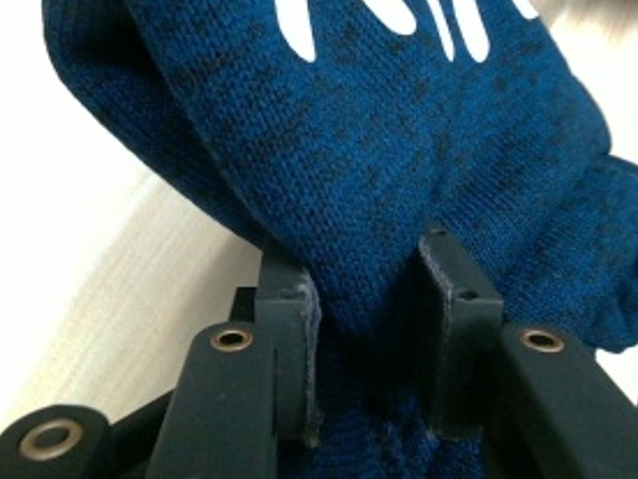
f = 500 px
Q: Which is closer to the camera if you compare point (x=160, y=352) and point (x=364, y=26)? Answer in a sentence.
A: The closer one is point (x=364, y=26).
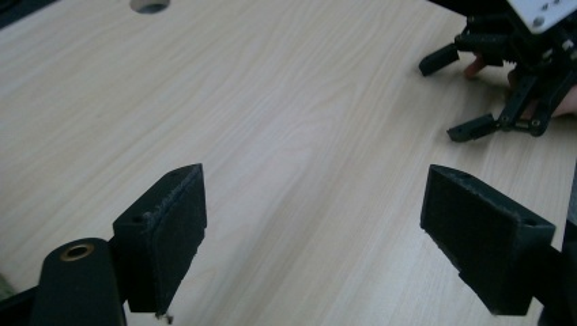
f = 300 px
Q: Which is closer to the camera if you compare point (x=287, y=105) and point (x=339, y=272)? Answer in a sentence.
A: The closer one is point (x=339, y=272).
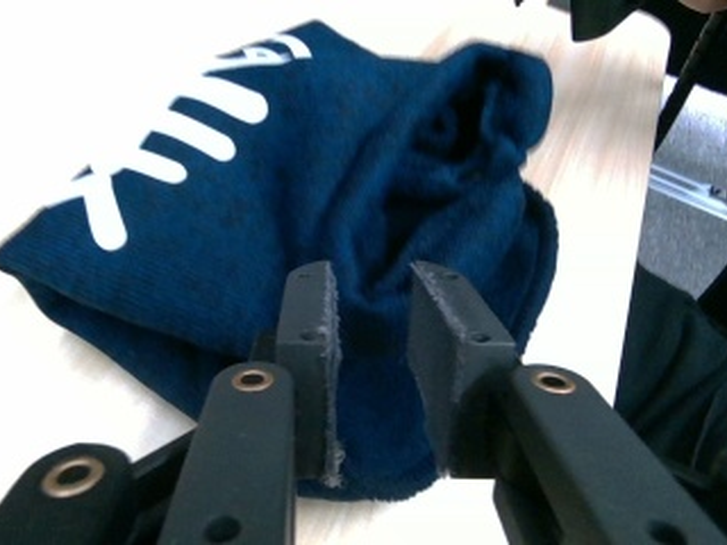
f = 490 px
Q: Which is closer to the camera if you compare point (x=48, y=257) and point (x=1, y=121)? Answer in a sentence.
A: The closer one is point (x=48, y=257).
